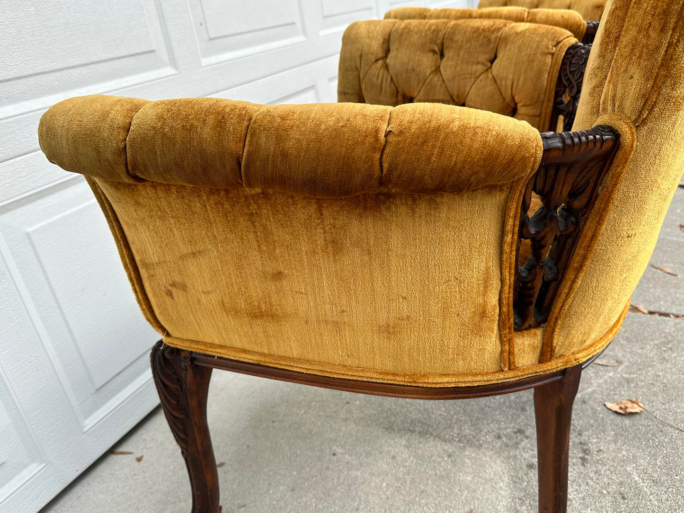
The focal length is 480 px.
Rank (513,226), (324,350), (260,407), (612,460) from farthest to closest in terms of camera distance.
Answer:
(260,407), (612,460), (324,350), (513,226)

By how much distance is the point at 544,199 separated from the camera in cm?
63

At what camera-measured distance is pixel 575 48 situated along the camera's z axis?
4.11ft

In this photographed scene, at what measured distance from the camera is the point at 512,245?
645 mm

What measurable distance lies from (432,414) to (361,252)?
0.81 metres

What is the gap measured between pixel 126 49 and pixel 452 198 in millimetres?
1030

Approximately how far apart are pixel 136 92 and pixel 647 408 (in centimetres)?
157

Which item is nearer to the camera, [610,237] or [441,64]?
[610,237]

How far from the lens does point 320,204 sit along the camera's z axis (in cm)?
65

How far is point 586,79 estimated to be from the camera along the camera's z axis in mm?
729

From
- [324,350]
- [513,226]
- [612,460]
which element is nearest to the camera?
[513,226]

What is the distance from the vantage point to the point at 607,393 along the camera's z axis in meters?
1.32

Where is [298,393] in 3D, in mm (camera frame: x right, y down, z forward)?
(-130, 412, 1443)

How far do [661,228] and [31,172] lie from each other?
240 centimetres

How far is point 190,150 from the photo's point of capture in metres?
0.60

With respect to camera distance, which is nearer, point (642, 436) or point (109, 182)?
point (109, 182)

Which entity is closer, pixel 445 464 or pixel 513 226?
pixel 513 226

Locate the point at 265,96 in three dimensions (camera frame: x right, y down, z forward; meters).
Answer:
(-0.27, -0.57, 1.72)

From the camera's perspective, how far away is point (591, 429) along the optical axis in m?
1.22

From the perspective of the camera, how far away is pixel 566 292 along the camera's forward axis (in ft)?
2.31

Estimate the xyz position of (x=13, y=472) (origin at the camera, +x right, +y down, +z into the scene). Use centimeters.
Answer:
(-74, 49, 109)

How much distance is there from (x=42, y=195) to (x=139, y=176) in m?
0.58

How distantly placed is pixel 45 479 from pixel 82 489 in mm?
96
